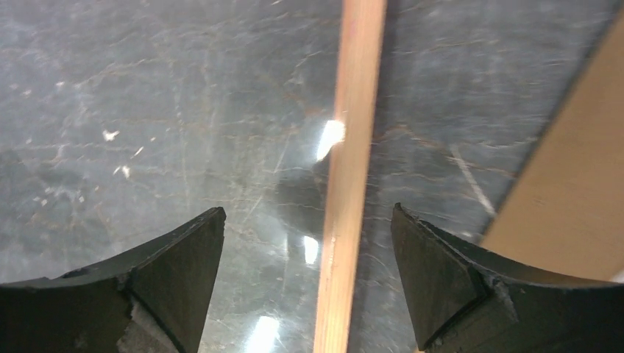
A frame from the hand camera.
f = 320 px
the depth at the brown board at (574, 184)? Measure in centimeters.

Roughly 16.0 cm.

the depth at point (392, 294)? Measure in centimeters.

Roughly 18.9 cm.

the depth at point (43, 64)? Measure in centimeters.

Roughly 20.4 cm.

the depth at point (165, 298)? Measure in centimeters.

Roughly 8.8 cm.

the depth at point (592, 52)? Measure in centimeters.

Roughly 15.2 cm.

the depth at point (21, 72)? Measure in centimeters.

Roughly 20.7 cm.

